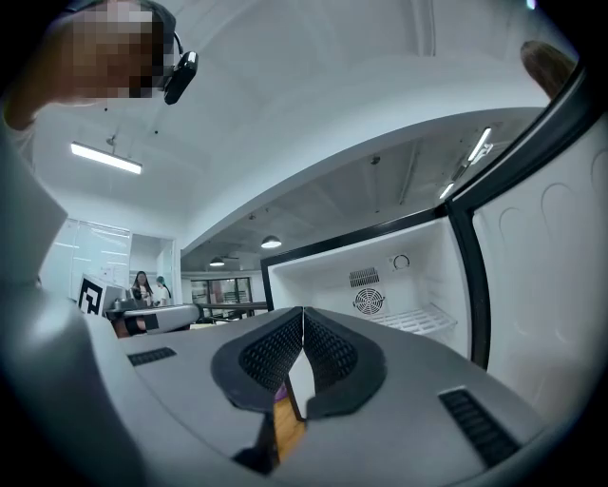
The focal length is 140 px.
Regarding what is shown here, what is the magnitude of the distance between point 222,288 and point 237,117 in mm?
6366

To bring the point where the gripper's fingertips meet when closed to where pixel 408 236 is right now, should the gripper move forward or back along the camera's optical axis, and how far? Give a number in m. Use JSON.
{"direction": "forward", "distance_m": 0.121}

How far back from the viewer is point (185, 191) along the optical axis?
111.07 inches

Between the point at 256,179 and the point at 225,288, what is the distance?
19.663 ft

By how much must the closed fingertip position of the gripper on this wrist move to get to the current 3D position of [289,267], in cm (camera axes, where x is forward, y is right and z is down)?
(21.6, -2.7, 1.1)

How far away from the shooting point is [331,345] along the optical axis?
0.072 m

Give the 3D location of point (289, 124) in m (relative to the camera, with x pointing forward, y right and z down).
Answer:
(1.590, -0.197, -1.520)

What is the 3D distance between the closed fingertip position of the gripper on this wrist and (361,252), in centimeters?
22.1

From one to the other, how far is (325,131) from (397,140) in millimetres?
721

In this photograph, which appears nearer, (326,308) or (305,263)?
(305,263)

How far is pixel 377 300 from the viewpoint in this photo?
384 mm

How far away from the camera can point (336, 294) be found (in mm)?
452

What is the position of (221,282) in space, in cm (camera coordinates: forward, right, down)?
(587.0, -373.6, 195.9)

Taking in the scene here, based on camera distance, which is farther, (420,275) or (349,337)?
(420,275)

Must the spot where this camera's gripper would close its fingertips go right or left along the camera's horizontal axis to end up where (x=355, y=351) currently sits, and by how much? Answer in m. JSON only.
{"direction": "right", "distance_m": 0.030}

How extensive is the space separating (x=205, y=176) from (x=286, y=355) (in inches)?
137.55

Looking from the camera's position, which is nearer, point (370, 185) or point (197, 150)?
point (197, 150)

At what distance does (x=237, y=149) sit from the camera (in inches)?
81.39

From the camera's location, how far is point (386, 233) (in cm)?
23.0

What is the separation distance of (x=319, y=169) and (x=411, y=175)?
11.334ft

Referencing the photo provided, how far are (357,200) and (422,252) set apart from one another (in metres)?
4.069

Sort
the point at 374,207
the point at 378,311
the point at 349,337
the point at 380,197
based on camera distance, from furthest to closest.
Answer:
the point at 374,207
the point at 380,197
the point at 378,311
the point at 349,337

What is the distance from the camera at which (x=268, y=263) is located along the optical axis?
13.01 inches

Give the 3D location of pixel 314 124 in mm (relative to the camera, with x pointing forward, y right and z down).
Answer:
(1387, 122, -1324)

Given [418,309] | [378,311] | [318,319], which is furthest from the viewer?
[378,311]

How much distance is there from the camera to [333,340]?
0.070m

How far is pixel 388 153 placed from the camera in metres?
2.447
